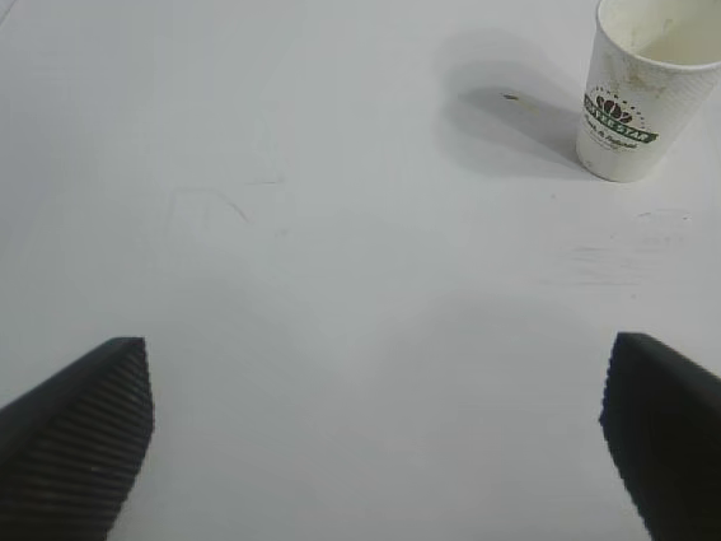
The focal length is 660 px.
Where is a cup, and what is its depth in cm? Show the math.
Location: (669, 33)
Opposite edges: (597, 36), (693, 111)
Apparent size = sqrt((693 - 597)**2 + (111 - 36)**2) = 122 px
True size ~ 7.5 cm
Depth = focal length * true size / apparent size = 660 * 7.5 / 122 = 40.6 cm
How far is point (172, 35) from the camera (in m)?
0.559
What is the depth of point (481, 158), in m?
0.479
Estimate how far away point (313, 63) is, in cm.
53.8
